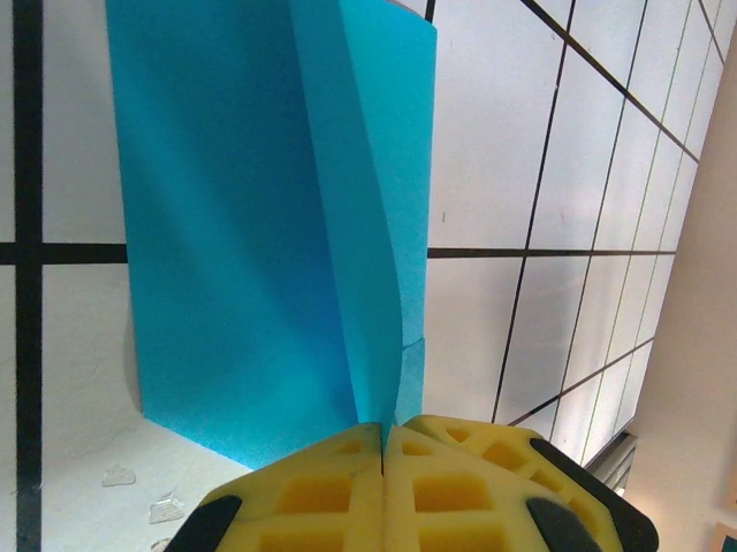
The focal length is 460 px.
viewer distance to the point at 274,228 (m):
0.111
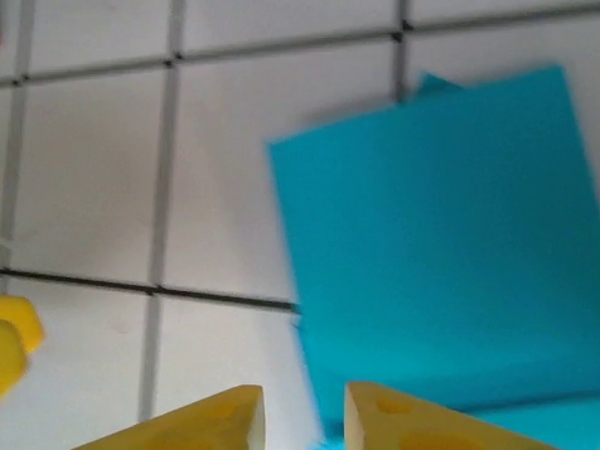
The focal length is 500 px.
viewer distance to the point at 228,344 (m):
0.195
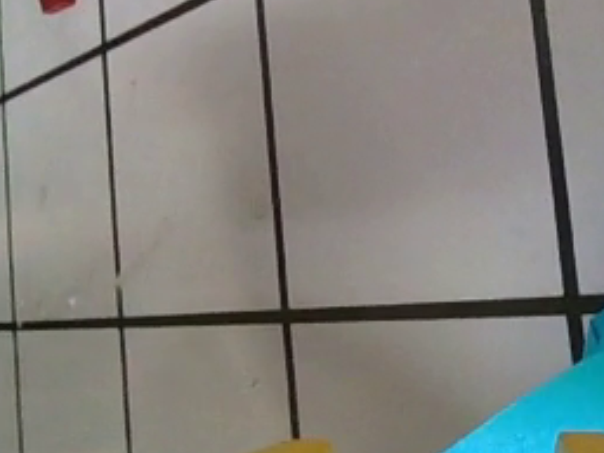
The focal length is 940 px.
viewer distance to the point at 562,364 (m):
0.191
